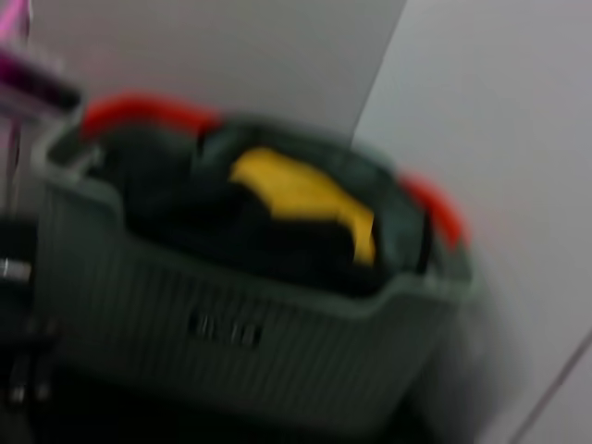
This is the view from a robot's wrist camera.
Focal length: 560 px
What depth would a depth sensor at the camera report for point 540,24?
52.2 cm

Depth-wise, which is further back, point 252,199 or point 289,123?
point 289,123

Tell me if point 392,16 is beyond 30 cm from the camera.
yes

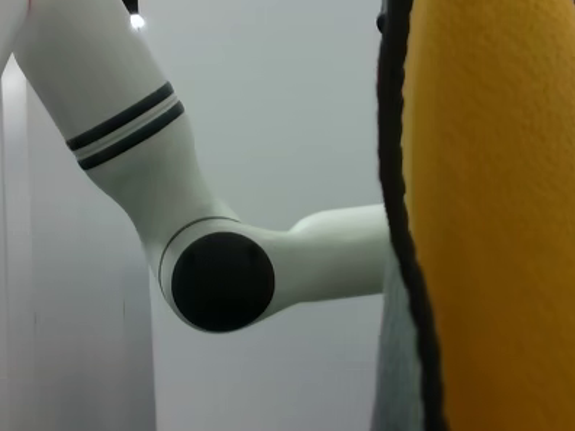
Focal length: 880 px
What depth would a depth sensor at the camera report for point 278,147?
83.2 cm

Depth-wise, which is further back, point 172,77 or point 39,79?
point 172,77

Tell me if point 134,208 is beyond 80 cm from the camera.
no

